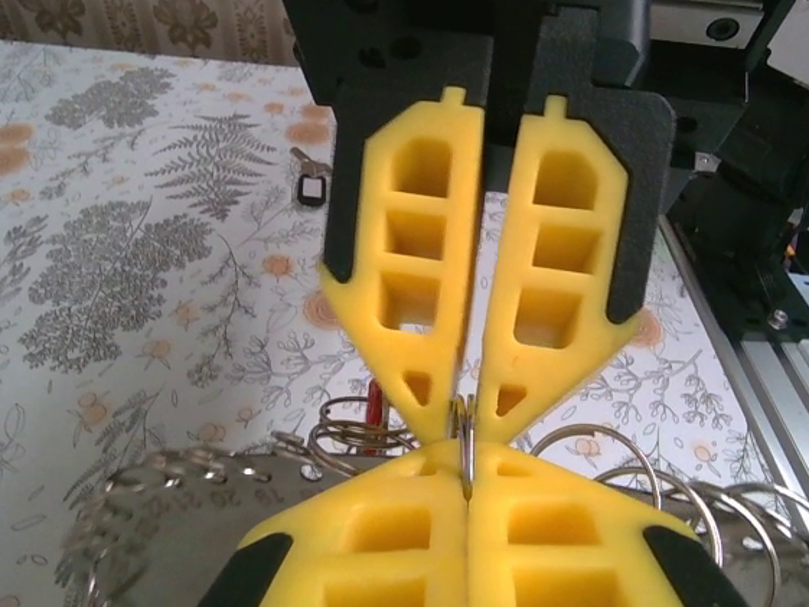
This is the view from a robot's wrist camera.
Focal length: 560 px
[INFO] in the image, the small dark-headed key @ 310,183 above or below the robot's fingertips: Above
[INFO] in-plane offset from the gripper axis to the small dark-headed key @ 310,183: Left: 12.1cm / down: 7.0cm
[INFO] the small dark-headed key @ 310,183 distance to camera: 45.6cm
